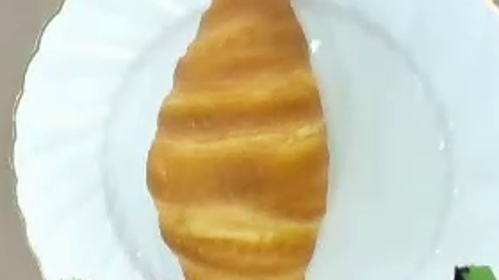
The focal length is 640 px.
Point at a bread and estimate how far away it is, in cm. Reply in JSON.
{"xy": [241, 154], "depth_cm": 21.9}
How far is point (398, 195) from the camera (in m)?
0.254
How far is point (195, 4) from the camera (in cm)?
25.1
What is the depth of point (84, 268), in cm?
27.4
